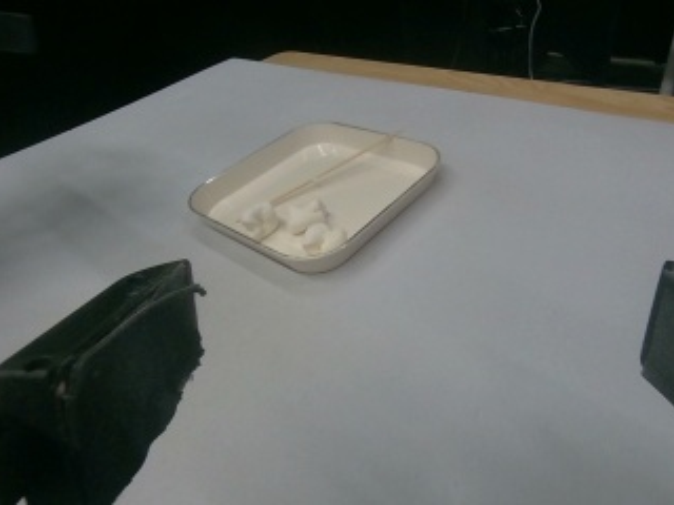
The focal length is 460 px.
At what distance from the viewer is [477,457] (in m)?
0.180

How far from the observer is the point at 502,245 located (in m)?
0.271

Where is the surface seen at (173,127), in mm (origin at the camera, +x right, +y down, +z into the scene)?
(-179, -139, 520)

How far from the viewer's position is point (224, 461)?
0.666 ft

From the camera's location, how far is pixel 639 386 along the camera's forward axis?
0.187 metres

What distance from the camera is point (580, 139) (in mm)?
343

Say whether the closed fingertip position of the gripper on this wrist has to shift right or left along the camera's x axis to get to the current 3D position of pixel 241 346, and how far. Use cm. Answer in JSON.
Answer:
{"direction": "left", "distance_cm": 6.9}

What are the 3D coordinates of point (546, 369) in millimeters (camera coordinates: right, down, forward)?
(96, 54, 202)

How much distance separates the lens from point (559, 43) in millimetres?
1644

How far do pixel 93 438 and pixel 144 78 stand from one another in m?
1.094

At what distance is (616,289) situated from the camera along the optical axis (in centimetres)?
22.8

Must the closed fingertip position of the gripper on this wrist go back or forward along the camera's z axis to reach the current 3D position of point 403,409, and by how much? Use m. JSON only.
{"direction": "forward", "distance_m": 0.092}

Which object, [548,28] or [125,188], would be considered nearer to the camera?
[125,188]

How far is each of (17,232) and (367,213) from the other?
0.297 m

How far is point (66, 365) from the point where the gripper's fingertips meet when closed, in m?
0.073

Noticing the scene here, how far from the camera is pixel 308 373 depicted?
0.752 feet

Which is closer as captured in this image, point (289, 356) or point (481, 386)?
point (481, 386)

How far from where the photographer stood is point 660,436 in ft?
0.557

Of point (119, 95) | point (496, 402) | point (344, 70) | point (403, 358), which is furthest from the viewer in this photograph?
point (119, 95)

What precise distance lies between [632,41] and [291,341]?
6.164ft

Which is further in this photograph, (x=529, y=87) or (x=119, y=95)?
(x=119, y=95)

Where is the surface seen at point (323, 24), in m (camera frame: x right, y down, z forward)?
(-0.037, -0.663, 1.330)

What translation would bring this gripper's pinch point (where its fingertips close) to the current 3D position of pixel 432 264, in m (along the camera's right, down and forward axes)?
(0.040, 0.000, 0.159)

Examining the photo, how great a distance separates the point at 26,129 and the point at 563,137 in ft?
3.017

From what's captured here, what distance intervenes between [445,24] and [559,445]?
5.162 ft

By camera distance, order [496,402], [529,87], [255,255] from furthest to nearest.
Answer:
1. [529,87]
2. [255,255]
3. [496,402]

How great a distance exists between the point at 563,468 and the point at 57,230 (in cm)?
39.5
